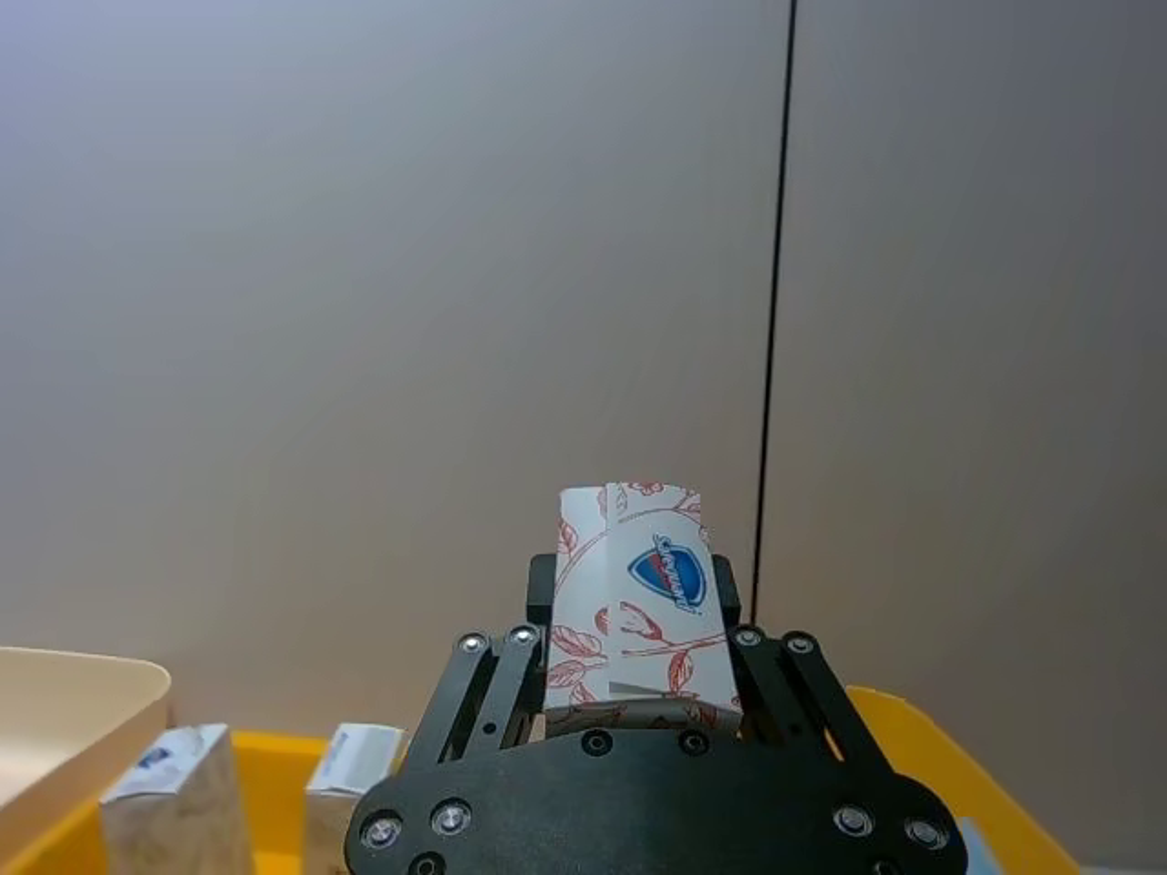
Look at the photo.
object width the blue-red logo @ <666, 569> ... 1.5cm
